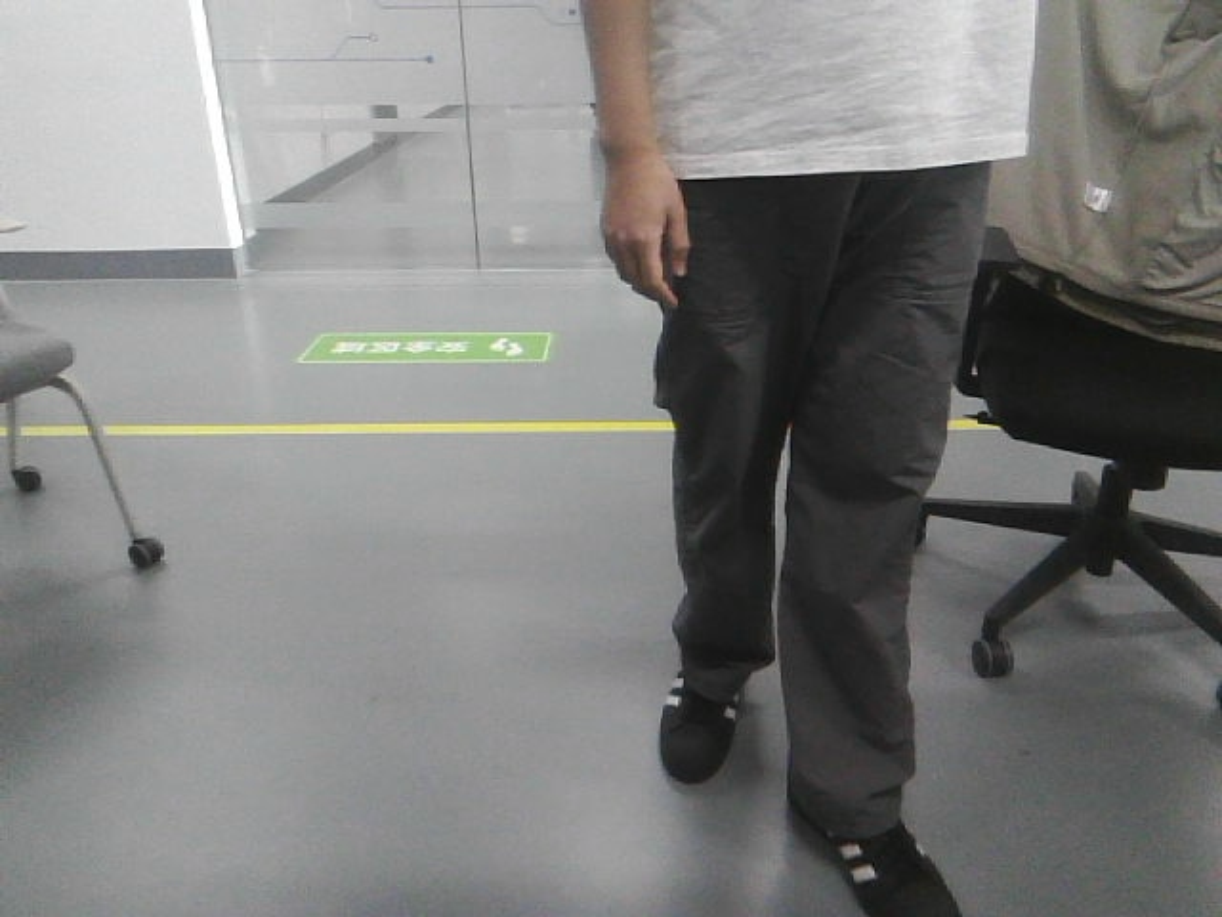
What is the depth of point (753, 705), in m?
1.433
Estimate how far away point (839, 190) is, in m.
0.891
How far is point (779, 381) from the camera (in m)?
1.049
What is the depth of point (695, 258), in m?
0.943
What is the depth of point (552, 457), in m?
2.191
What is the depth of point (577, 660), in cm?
153.9
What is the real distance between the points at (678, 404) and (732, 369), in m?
0.096
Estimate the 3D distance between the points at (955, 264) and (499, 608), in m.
1.041
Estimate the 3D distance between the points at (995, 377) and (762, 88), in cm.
71.5
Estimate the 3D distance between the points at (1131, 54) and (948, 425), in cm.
89.2
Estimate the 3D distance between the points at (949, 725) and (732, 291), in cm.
79.1
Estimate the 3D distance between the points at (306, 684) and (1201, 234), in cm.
156.2
